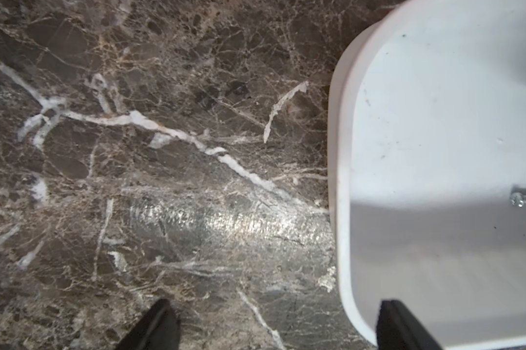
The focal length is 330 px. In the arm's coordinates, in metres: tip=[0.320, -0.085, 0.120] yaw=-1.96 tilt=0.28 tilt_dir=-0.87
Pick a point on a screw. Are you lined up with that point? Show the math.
Screw: at (521, 198)
Going straight down, the gripper lands at: (256, 182)
Gap right in the image: about 0.171 m
Gap up in the image: about -0.016 m
Image right, in the arm's axes = (cos(yaw), sin(yaw)) = (cos(-1.96), sin(-1.96)) = (-0.379, -0.925)
Image up, in the arm's axes = (-sin(yaw), cos(yaw)) = (0.925, -0.379)
Move = gap right * image right + gap up * image up = 0.171 * (-0.379, -0.925) + (-0.016) * (0.925, -0.379) = (-0.080, -0.152) m
New position = tip + move = (0.320, -0.085) + (-0.080, -0.152) = (0.240, -0.237) m
Distance to move = sqrt((-0.080)^2 + (-0.152)^2) = 0.172 m
Lined up (within 0.02 m)? 0.172 >= 0.02, so no
